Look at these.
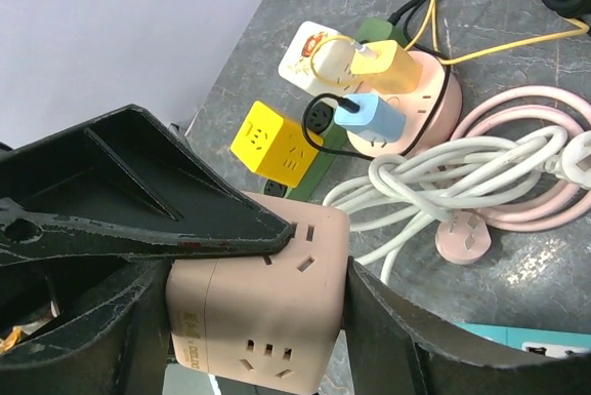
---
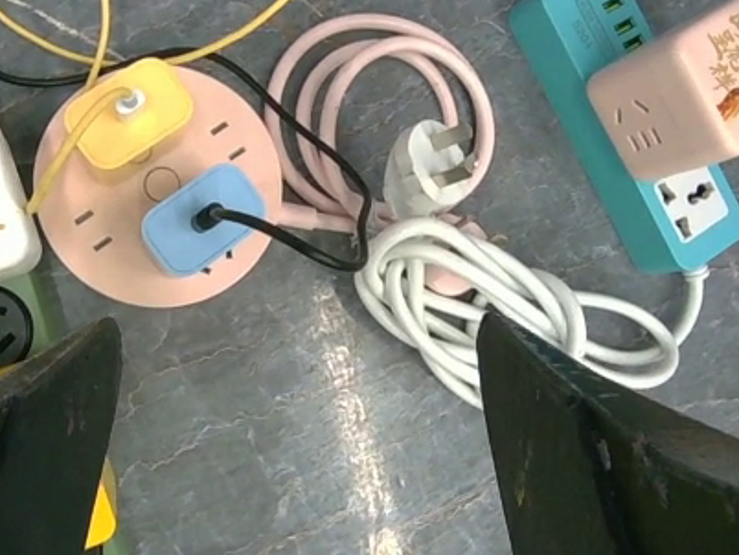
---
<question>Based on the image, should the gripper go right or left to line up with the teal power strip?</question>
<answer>Right</answer>
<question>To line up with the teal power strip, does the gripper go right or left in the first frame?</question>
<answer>Right</answer>
